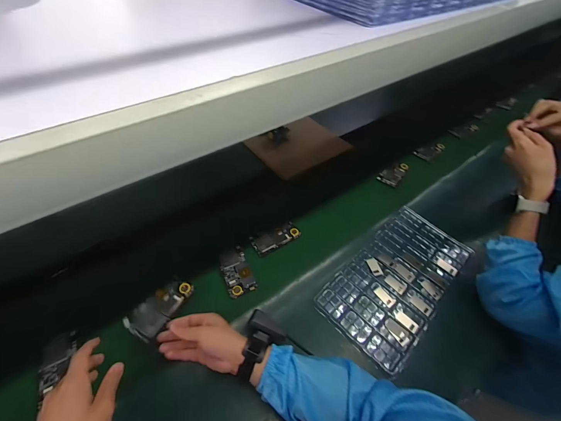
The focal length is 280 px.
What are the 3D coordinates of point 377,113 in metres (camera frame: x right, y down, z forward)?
(0.405, -0.406, 1.162)

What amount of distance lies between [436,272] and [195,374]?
22.56 inches

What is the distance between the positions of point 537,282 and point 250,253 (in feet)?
1.845

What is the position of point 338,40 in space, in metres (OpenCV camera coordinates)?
(0.067, -0.198, 0.324)

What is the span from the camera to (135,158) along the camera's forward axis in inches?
8.98

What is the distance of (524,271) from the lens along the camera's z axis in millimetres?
518

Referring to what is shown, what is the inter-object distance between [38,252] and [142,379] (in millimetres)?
436

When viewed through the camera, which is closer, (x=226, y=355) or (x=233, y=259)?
(x=226, y=355)

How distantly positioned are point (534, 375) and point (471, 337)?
0.137 meters

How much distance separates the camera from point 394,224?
72.6 centimetres

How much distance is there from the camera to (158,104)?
22.1 centimetres

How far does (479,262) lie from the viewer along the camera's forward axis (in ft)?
2.221

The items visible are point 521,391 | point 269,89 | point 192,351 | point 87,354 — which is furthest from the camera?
point 521,391

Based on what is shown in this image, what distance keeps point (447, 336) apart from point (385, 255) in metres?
0.407

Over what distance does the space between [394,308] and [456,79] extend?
0.792 m

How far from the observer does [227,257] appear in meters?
0.658

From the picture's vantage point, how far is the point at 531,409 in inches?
28.91

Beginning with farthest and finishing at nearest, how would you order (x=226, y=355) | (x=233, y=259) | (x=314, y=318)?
(x=233, y=259)
(x=314, y=318)
(x=226, y=355)

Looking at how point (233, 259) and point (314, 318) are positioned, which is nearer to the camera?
point (314, 318)

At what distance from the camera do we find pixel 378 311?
0.588 metres

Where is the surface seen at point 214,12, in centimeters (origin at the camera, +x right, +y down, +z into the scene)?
(-13.5, -40.3, 56.7)

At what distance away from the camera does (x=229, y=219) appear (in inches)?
27.11

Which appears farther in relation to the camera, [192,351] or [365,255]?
[365,255]
